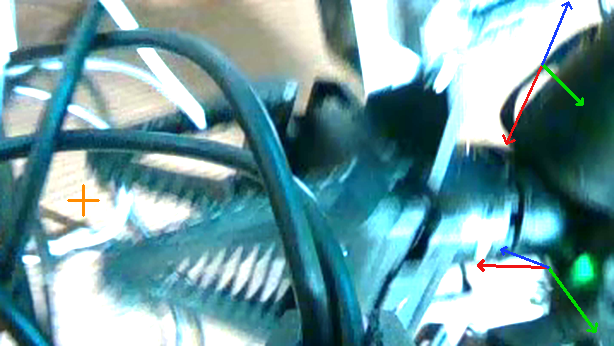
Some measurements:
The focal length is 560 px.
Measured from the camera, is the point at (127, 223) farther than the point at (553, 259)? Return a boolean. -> True
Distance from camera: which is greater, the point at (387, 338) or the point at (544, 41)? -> The point at (544, 41).
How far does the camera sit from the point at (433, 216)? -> 18.2 cm.
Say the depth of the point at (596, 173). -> 20.2 cm.
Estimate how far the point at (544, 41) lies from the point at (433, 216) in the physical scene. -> 72.1 cm.
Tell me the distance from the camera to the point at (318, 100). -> 22.5 cm.
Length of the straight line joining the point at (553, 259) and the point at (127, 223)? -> 24.1 cm.
